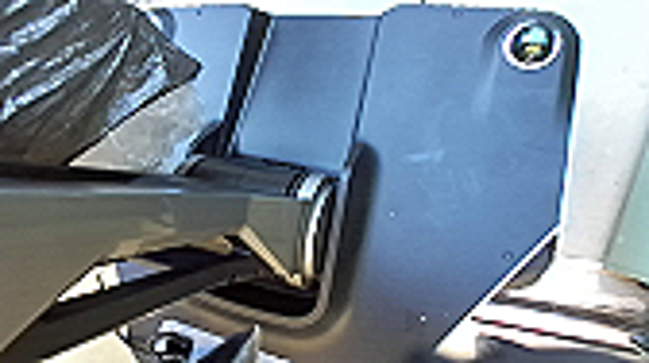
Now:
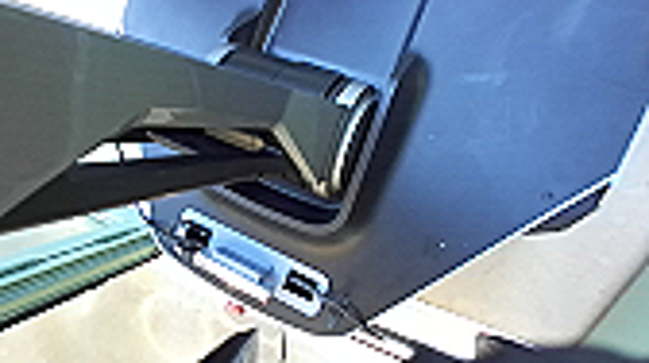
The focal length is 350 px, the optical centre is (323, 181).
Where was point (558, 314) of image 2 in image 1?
out of view
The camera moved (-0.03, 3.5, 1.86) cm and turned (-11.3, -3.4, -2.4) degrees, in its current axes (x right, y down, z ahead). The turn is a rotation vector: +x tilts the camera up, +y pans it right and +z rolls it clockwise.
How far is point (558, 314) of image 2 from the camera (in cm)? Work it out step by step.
Same point in image 1: out of view, so can't triangulate
Estimated depth ≈ 58.4 cm
